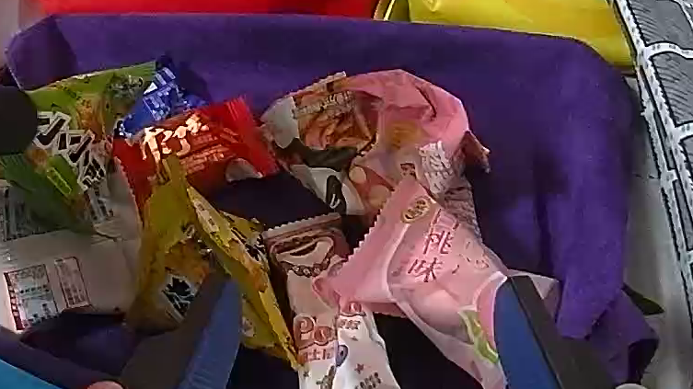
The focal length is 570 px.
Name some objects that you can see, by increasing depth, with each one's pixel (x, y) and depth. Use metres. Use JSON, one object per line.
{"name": "yellow snack package", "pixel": [183, 232], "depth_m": 0.160}
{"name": "pink snack package", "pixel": [352, 141], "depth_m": 0.196}
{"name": "red snack package", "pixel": [215, 145], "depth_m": 0.248}
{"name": "blue snack wrapper", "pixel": [172, 91], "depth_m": 0.287}

